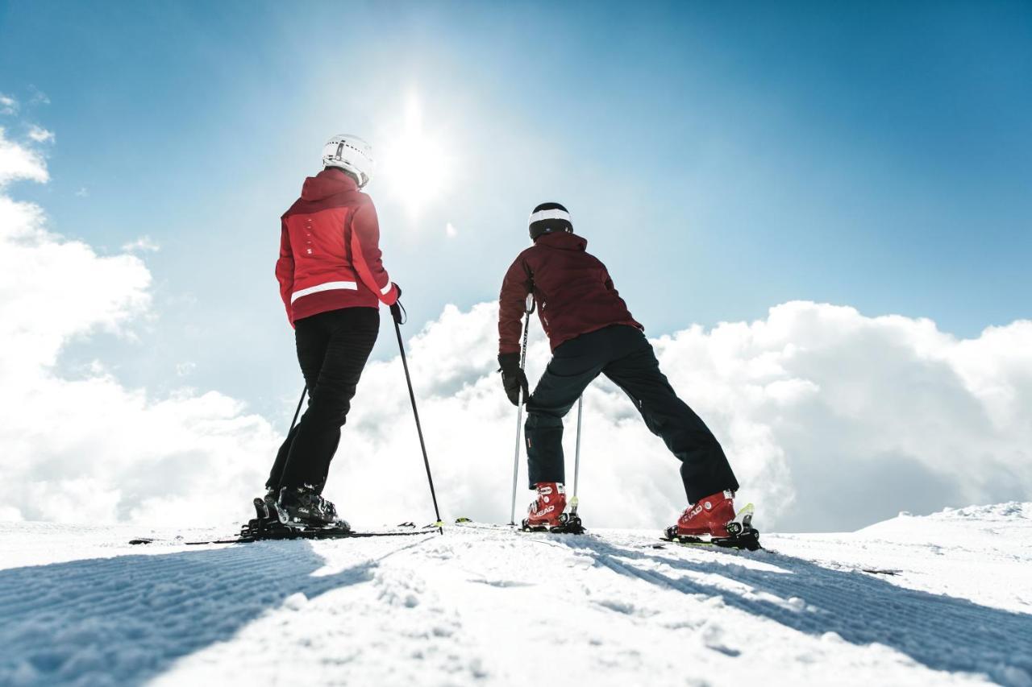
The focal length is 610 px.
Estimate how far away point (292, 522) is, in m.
2.491
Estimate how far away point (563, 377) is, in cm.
292.2
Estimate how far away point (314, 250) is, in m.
2.869
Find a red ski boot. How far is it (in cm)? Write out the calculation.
Location: (716, 523)
Edges: (667, 527), (751, 525)
Size in the image = √((751 - 667)² + (527 - 525)²) = 84 px
Physical size ≈ 35.3 cm
Depth = focal length × physical size / size in the image = 610 × 35.3 / 84 = 256.3 cm
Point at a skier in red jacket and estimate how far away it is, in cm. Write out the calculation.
Location: (326, 318)
Edges: (305, 522), (348, 135)
Size in the image = √((348 - 305)² + (522 - 135)²) = 389 px
Physical size ≈ 182.7 cm
Depth = focal length × physical size / size in the image = 610 × 182.7 / 389 = 286.5 cm
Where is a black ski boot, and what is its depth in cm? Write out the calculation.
Location: (308, 510)
Edges: (280, 498), (350, 526)
Size in the image = √((350 - 280)² + (526 - 498)²) = 75 px
Physical size ≈ 31.5 cm
Depth = focal length × physical size / size in the image = 610 × 31.5 / 75 = 256.2 cm
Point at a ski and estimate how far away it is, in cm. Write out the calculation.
Location: (286, 529)
Edges: (129, 542), (424, 531)
Size in the image = √((424 - 129)² + (542 - 531)²) = 295 px
Physical size ≈ 122.2 cm
Depth = focal length × physical size / size in the image = 610 × 122.2 / 295 = 252.7 cm
